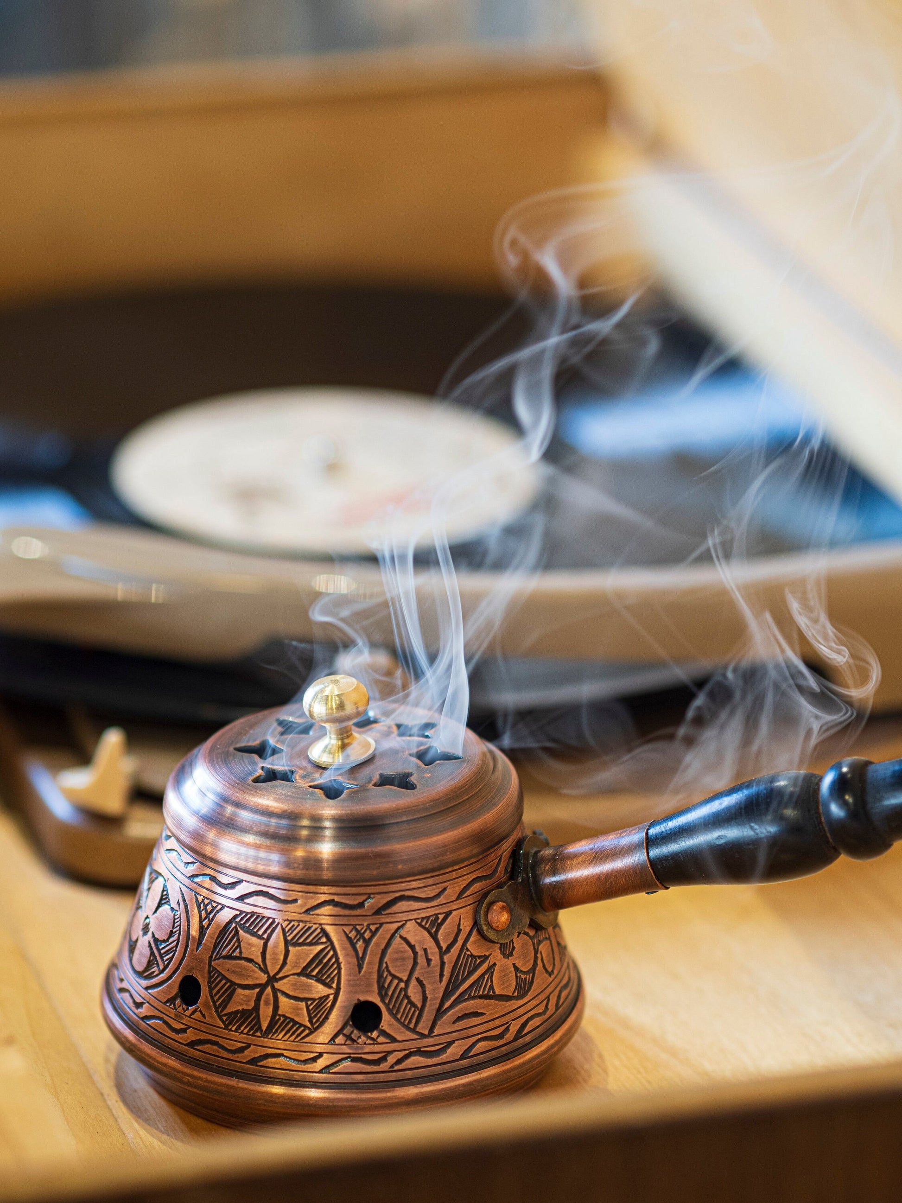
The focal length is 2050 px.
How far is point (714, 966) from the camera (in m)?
0.442
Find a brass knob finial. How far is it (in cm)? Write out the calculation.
Position in the image: (338, 721)
Endpoints: (334, 674), (343, 766)
Span in pixels = sqrt((343 - 334)^2 + (766 - 674)^2) = 92 px
Physical span: about 1.7 cm
Distance = focal length * physical span / span in pixels = 2050 * 1.7 / 92 = 37.9 cm
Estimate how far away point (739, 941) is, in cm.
45.2
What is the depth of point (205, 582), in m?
0.494
